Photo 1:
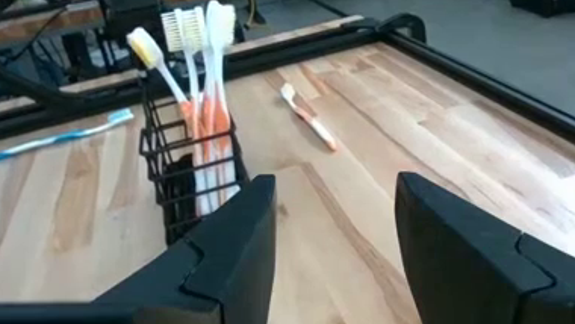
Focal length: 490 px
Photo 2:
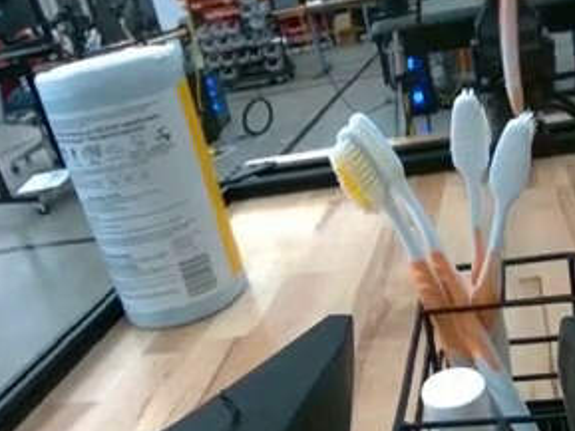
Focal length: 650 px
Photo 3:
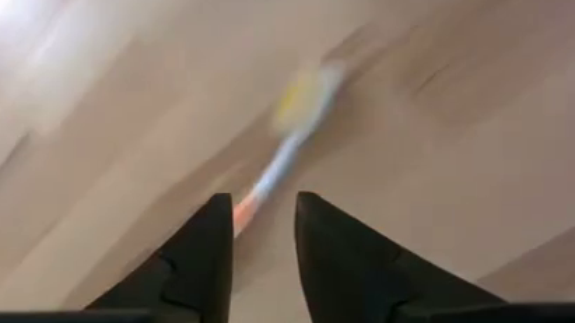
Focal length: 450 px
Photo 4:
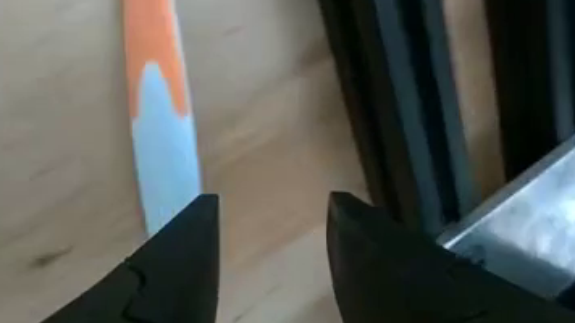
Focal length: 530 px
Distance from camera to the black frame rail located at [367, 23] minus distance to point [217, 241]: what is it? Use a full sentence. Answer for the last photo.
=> Taking point [217, 241] as the reference, the black frame rail located at [367, 23] is farther away by 3 centimetres.
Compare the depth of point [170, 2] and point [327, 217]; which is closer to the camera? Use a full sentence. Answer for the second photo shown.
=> The nearer to the camera, of point [170, 2] and point [327, 217], is point [327, 217].
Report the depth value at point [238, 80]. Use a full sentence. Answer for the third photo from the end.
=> The depth of point [238, 80] is 453 centimetres.
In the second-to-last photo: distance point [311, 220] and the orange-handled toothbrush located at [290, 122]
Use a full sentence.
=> The distance from point [311, 220] to the orange-handled toothbrush located at [290, 122] is 10 centimetres.
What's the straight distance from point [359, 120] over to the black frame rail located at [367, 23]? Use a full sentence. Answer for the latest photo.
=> Taking depth into account, point [359, 120] and the black frame rail located at [367, 23] are 3 centimetres apart.
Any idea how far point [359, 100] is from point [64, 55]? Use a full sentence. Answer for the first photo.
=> The straight-line distance between point [359, 100] and point [64, 55] is 140 centimetres.
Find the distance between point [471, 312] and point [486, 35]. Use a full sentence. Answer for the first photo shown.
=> Measured point to point, point [471, 312] and point [486, 35] are 324 centimetres apart.
